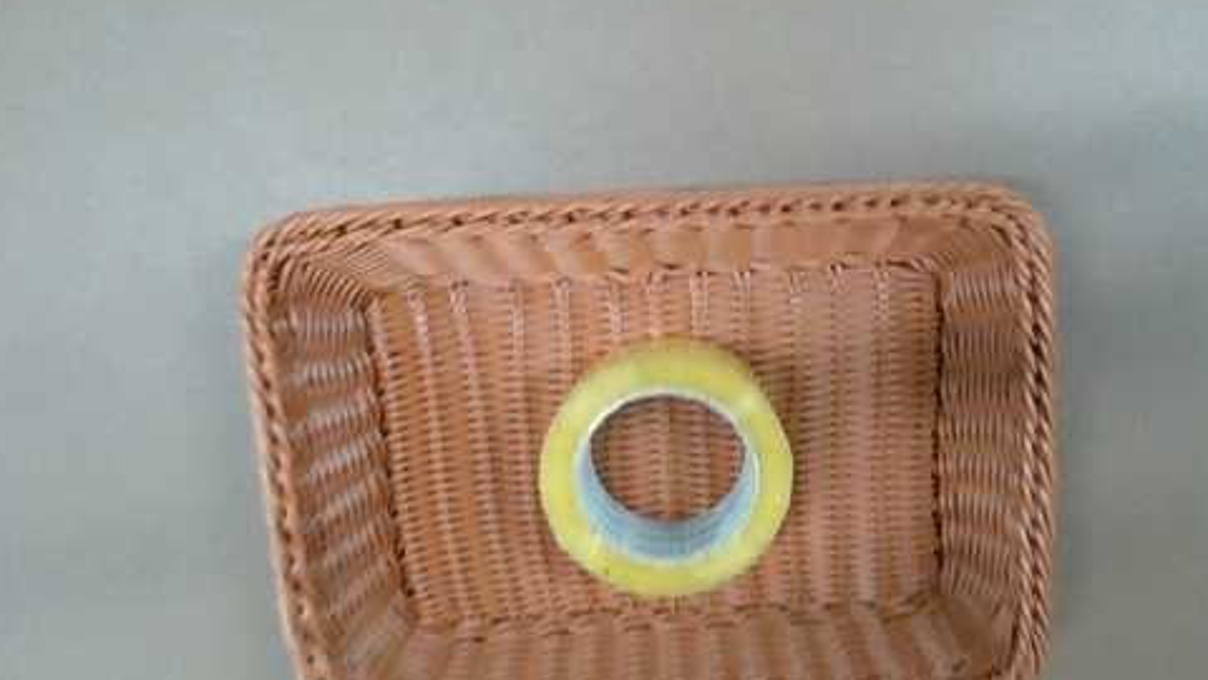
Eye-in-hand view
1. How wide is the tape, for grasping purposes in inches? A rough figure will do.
Something like 4 inches.
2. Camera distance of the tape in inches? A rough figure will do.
Estimated at 17 inches.
